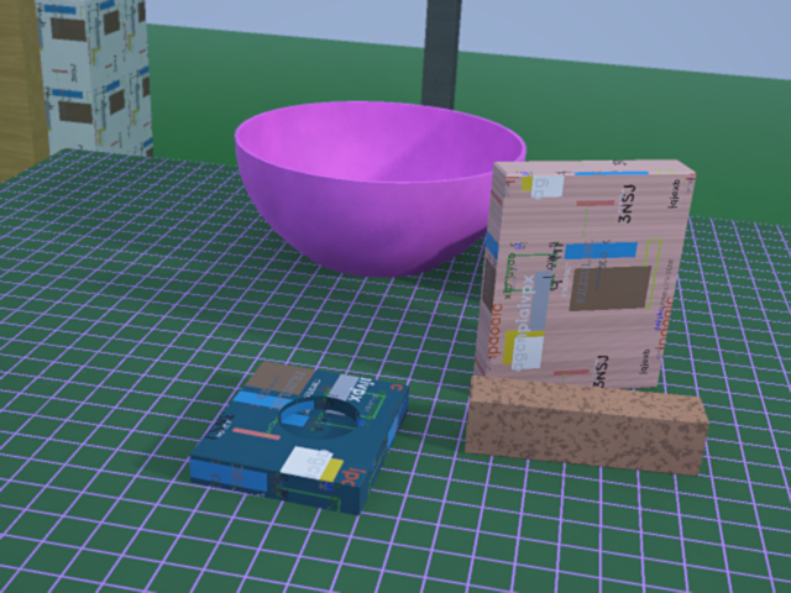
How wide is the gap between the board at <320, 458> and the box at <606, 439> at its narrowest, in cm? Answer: Roughly 2.6 cm
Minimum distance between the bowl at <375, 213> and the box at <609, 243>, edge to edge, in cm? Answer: Roughly 7.7 cm
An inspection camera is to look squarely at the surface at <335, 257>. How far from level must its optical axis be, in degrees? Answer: Roughly 43°
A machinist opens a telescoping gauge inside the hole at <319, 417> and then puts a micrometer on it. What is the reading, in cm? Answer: Roughly 3.2 cm
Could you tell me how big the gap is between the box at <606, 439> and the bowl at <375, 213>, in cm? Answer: Roughly 11.9 cm
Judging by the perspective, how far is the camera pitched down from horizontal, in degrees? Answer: Roughly 25°
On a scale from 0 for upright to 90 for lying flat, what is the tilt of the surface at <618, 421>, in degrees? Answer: Roughly 1°
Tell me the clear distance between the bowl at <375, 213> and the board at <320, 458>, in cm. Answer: Roughly 9.9 cm
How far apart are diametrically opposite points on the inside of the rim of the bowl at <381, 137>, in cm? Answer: Roughly 15.6 cm
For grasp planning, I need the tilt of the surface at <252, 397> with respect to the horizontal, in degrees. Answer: Roughly 0°
